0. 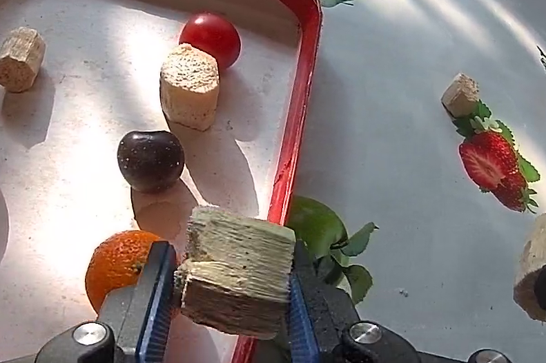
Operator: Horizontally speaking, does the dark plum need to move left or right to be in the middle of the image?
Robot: right
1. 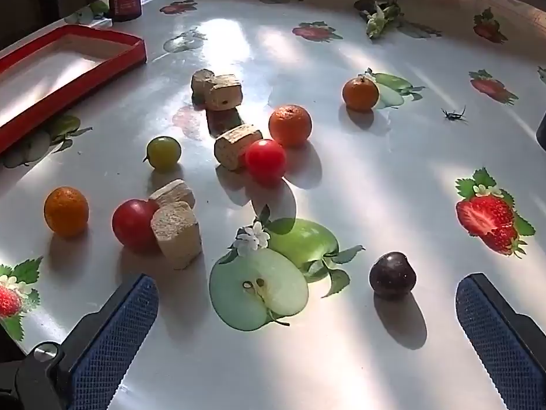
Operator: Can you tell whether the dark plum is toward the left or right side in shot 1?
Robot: right
